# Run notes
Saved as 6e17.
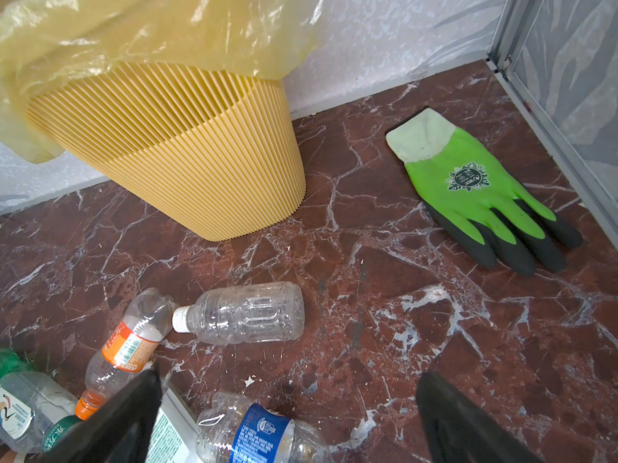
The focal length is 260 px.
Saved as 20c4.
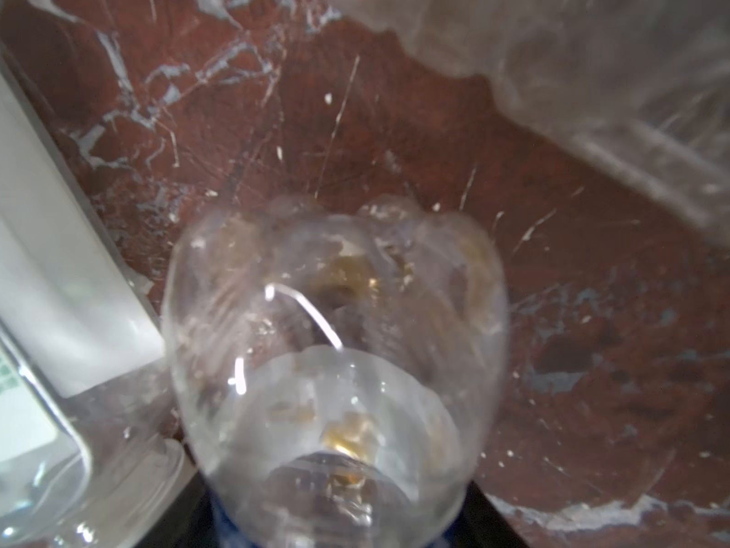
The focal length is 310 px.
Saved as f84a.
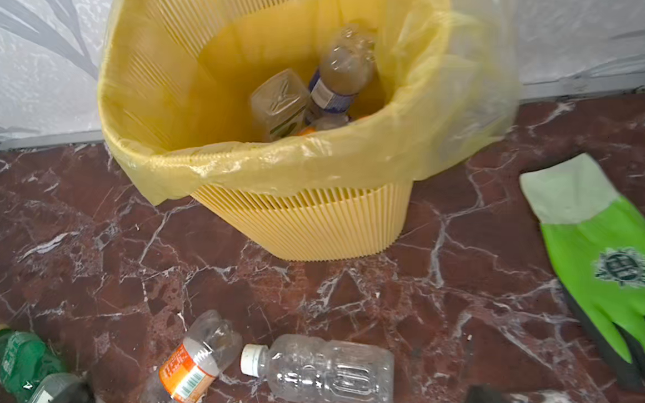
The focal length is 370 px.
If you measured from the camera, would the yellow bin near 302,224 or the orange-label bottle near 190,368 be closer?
yellow bin
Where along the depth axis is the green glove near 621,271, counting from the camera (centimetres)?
41.9
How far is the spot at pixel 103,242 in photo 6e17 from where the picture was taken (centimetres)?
46.0
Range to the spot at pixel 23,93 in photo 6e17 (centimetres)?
14.7
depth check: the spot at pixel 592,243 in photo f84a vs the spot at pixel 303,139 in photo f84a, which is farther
spot at pixel 592,243 in photo f84a
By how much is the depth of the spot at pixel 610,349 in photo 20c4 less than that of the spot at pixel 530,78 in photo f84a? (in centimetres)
44.7
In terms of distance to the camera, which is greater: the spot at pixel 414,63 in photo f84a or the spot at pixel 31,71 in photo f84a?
spot at pixel 31,71 in photo f84a
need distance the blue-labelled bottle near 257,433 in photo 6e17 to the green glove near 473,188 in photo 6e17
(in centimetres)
34.2
